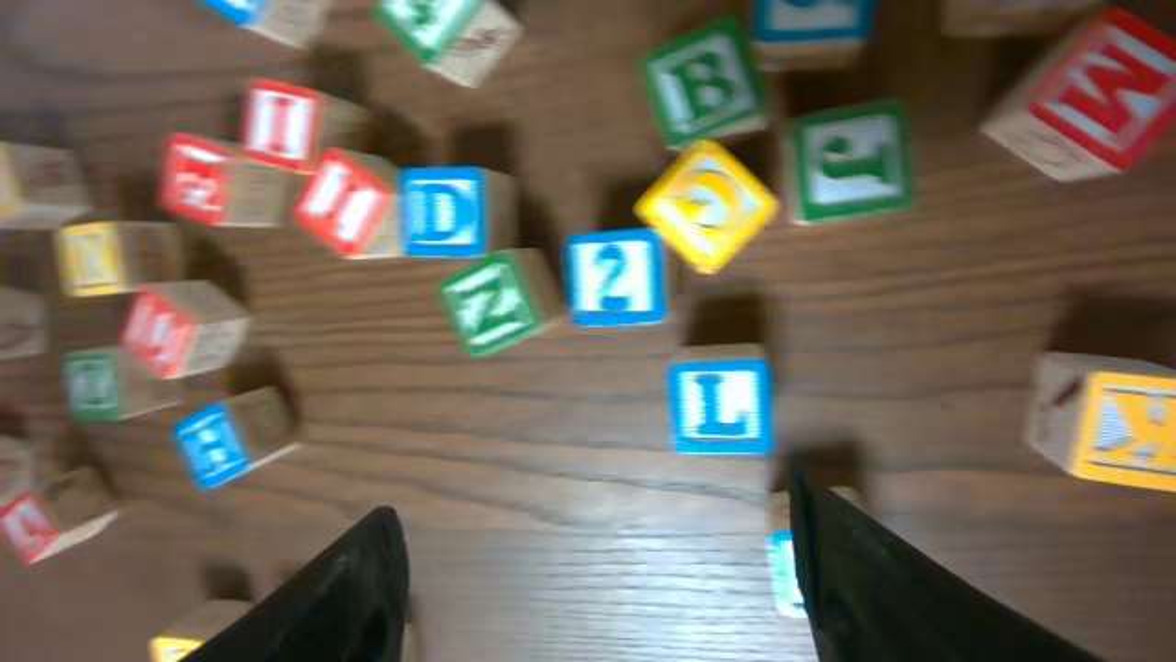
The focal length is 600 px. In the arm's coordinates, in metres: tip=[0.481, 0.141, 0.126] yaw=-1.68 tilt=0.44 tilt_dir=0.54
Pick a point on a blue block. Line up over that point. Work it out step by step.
Blue block: at (618, 291)
Going straight down, the gripper lands at: (668, 412)
Offset right in the image ≈ -0.016 m
Offset up in the image ≈ 0.037 m
Image right, in the arm's axes = (cos(yaw), sin(yaw)) = (cos(-1.68), sin(-1.68)) = (-0.109, -0.994)
Image up, in the arm's axes = (-sin(yaw), cos(yaw)) = (0.994, -0.109)
Move = offset right × image right + offset up × image up = -0.016 × (-0.109, -0.994) + 0.037 × (0.994, -0.109) = (0.039, 0.012) m
Goal = tip + move = (0.481, 0.141) + (0.039, 0.012) = (0.520, 0.153) m
Distance to move = √(0.039² + 0.012²) = 0.041 m
Lined up to begin with (within 0.02 m)? 0.041 ≥ 0.02, so no
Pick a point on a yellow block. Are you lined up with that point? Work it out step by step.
Yellow block: at (87, 245)
Going straight down, the gripper lands at: (668, 412)
Offset right in the image ≈ -0.243 m
Offset up in the image ≈ 0.055 m
Image right, in the arm's axes = (cos(yaw), sin(yaw)) = (cos(-1.68), sin(-1.68)) = (-0.109, -0.994)
Image up, in the arm's axes = (-sin(yaw), cos(yaw)) = (0.994, -0.109)
Move = offset right × image right + offset up × image up = -0.243 × (-0.109, -0.994) + 0.055 × (0.994, -0.109) = (0.081, 0.236) m
Goal = tip + move = (0.481, 0.141) + (0.081, 0.236) = (0.562, 0.377) m
Distance to move = √(0.081² + 0.236²) = 0.250 m
Lined up (within 0.02 m)? 0.250 ≥ 0.02, so no
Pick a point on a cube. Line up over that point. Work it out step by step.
Cube: at (186, 330)
Going straight down, the gripper lands at: (668, 412)
Offset right in the image ≈ -0.195 m
Offset up in the image ≈ 0.020 m
Image right, in the arm's axes = (cos(yaw), sin(yaw)) = (cos(-1.68), sin(-1.68)) = (-0.109, -0.994)
Image up, in the arm's axes = (-sin(yaw), cos(yaw)) = (0.994, -0.109)
Move = offset right × image right + offset up × image up = -0.195 × (-0.109, -0.994) + 0.020 × (0.994, -0.109) = (0.041, 0.192) m
Goal = tip + move = (0.481, 0.141) + (0.041, 0.192) = (0.522, 0.333) m
Distance to move = √(0.041² + 0.192²) = 0.196 m
Lined up to begin with (within 0.02 m)? 0.196 ≥ 0.02, so no
